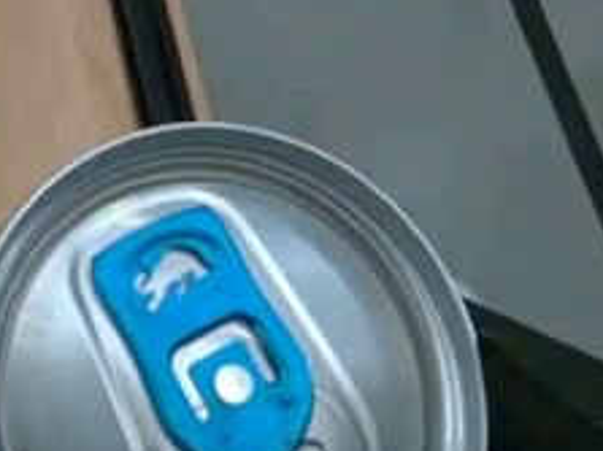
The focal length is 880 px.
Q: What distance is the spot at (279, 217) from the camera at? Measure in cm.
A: It's 9.5 centimeters away.
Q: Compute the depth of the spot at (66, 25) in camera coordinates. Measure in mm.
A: Around 238 millimeters.
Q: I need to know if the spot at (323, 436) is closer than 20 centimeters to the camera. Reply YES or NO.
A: YES
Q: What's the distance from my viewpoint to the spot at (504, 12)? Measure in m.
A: Around 1.824 meters.
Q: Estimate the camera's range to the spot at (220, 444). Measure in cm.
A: About 8.2 centimeters.
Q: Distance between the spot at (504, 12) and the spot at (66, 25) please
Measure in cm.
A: Approximately 168.6 centimeters.
